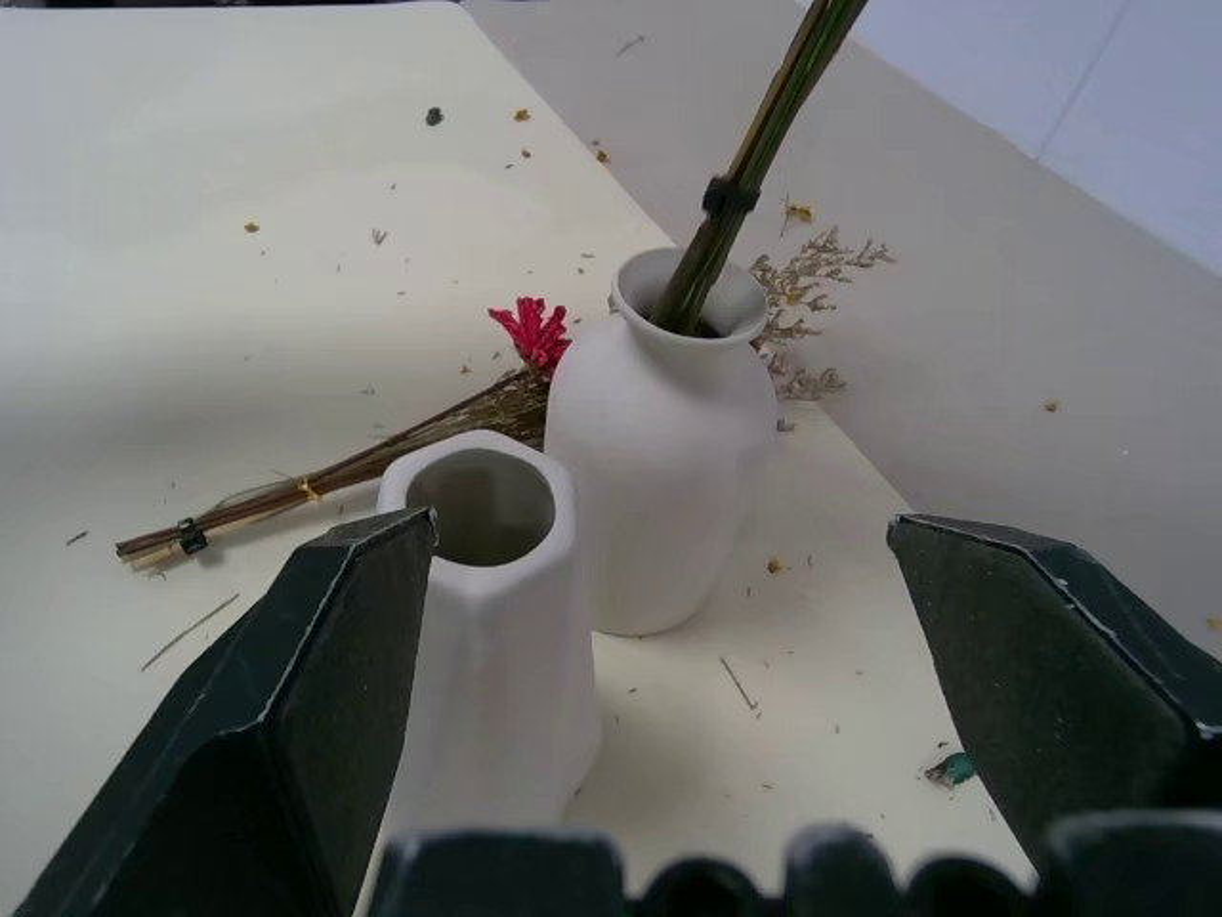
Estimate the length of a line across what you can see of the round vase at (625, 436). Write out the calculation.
Actual size: about 7.1 cm
Opposite edges: (546, 412), (758, 476)
Apparent size = sqrt((758 - 546)^2 + (476 - 412)^2) = 221 px
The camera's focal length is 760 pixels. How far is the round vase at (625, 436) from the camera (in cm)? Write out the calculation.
Depth = focal length * actual size / apparent size = 760 * 7.1 / 221 = 24.4 cm
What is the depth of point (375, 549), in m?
0.081
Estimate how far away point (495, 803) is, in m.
0.189
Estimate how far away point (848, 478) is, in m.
0.370
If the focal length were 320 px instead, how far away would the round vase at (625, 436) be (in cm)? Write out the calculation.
Depth = focal length * actual size / apparent size = 320 * 7.1 / 221 = 10.3 cm
